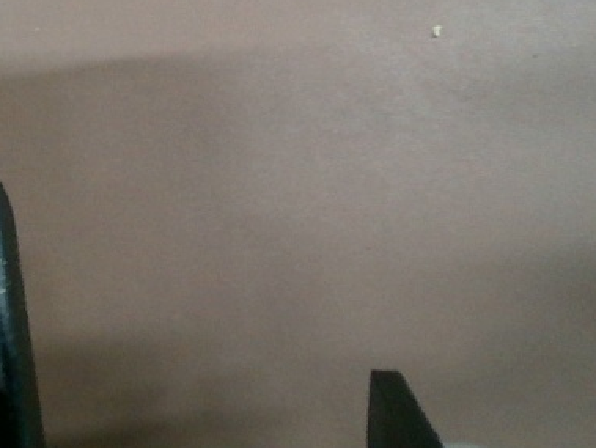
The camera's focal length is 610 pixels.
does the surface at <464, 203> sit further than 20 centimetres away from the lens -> yes
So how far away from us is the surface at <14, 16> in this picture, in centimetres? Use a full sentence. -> Looking through the camera, the surface at <14, 16> is about 27.7 centimetres away.
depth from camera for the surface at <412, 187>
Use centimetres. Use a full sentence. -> The distance from the camera to the surface at <412, 187> is 30.0 centimetres.
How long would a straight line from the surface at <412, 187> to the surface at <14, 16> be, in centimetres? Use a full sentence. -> The distance of the surface at <412, 187> from the surface at <14, 16> is about 21.1 centimetres.
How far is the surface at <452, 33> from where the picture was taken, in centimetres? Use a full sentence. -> The surface at <452, 33> is at a depth of 30.3 centimetres.
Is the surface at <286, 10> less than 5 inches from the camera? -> no
